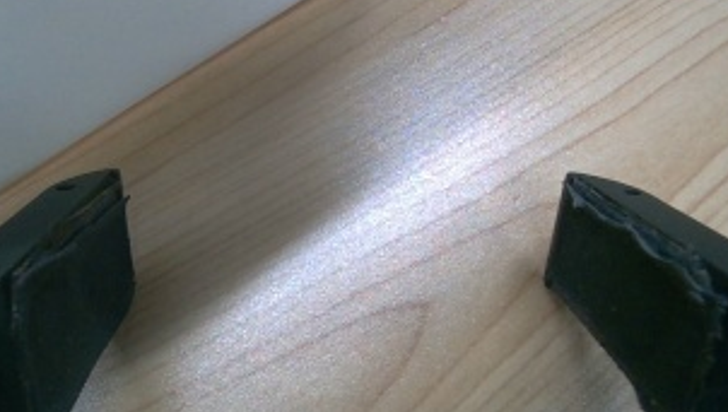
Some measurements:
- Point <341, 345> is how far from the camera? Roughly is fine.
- About 11 cm
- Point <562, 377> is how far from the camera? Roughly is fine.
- About 12 cm
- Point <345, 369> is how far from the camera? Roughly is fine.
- About 11 cm
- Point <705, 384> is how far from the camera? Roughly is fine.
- About 8 cm
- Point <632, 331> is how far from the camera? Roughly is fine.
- About 9 cm
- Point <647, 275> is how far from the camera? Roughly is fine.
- About 8 cm
